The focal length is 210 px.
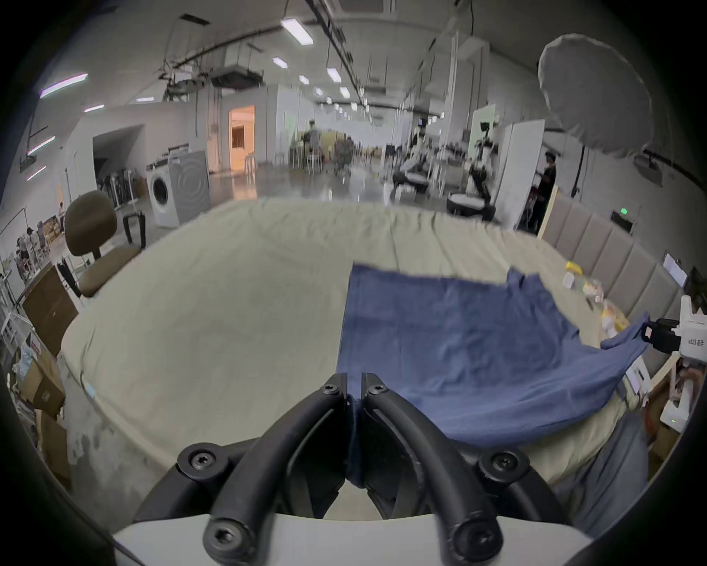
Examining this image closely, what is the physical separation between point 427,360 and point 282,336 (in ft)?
0.80

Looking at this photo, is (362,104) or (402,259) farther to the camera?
(362,104)

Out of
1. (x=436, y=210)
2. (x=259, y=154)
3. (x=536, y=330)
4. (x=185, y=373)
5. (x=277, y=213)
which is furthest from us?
(x=259, y=154)

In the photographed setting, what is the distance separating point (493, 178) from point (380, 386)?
425.8cm

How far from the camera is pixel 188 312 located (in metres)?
0.34

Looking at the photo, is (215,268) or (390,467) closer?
(390,467)

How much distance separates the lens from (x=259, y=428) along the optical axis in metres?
0.21

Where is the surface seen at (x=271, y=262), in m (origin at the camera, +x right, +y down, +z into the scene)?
(-0.211, -0.056, 0.513)

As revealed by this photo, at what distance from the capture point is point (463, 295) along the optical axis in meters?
0.46

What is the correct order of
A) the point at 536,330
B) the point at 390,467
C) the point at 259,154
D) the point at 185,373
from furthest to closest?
the point at 259,154 → the point at 536,330 → the point at 185,373 → the point at 390,467

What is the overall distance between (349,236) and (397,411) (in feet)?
2.07

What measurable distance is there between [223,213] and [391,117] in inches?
260.24

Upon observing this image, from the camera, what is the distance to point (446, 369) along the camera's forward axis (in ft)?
0.99

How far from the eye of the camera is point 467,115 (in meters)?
3.79

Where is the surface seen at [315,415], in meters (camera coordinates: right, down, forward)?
(-0.015, 0.050, 0.069)

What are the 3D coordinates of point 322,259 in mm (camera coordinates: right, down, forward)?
(-82, -63, 539)

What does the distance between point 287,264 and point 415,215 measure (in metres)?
0.70

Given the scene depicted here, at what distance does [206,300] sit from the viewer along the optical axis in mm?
377

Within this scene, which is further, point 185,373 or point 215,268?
point 215,268

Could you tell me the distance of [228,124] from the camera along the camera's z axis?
477.0cm

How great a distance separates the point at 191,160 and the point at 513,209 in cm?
418.8

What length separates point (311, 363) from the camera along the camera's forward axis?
0.30 m

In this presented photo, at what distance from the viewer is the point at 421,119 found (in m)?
3.07
